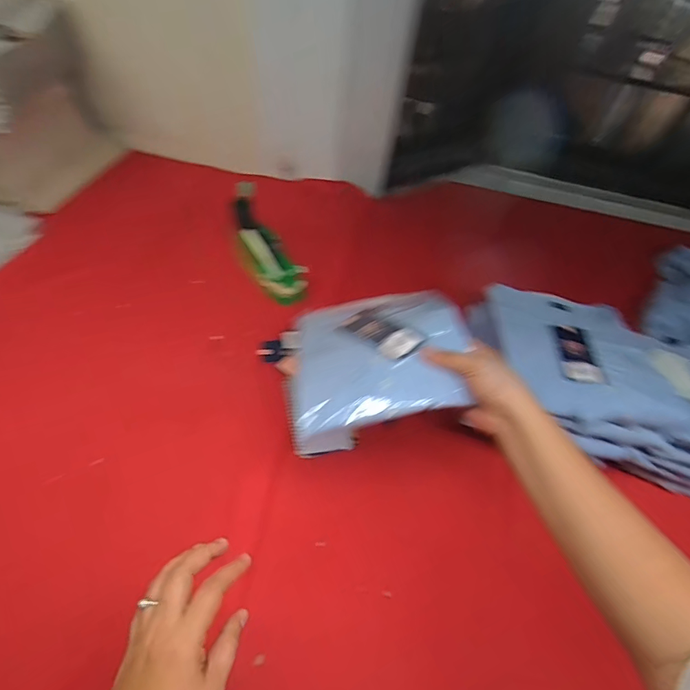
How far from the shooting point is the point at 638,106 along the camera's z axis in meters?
1.19

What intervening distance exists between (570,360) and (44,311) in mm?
852

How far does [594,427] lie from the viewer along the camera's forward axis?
0.55 meters

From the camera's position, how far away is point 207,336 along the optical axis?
2.475 feet

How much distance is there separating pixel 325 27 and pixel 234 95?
0.23 meters

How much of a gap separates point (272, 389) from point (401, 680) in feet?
1.38

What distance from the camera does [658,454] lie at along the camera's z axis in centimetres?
58.8

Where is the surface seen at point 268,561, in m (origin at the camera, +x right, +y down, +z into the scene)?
(-0.101, 0.287, 0.562)

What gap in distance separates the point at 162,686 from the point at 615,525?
1.300 feet

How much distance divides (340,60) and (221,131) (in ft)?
1.00

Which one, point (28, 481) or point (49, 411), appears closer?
point (28, 481)

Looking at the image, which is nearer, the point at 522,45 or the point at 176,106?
the point at 176,106

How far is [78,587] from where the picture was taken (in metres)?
0.53

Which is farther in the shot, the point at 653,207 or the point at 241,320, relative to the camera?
the point at 653,207

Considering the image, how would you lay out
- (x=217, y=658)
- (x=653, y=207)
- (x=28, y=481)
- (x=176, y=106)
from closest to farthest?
(x=217, y=658) → (x=28, y=481) → (x=176, y=106) → (x=653, y=207)

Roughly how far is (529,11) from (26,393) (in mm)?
1636

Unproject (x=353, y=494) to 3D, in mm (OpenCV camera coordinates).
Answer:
(13, 215, 609)

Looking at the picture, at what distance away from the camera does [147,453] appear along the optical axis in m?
0.64

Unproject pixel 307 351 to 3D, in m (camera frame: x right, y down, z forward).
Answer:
(-0.050, 0.009, 0.564)

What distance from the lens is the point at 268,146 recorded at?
3.044ft

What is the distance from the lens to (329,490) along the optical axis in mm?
614

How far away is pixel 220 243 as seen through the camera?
32.91 inches

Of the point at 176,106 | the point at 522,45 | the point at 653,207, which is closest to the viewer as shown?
the point at 176,106
